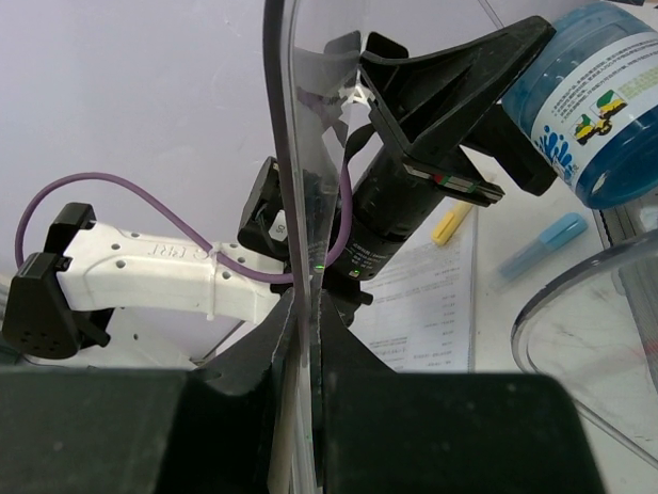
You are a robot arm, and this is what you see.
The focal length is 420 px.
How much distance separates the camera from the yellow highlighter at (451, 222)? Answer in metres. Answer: 0.565 metres.
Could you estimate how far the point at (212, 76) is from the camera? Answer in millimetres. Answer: 609 millimetres.
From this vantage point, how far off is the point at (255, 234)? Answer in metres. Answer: 0.306 metres.
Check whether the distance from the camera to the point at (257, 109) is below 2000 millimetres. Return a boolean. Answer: True
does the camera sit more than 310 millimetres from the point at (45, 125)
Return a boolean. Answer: True
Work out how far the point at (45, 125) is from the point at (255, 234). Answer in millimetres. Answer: 489 millimetres.
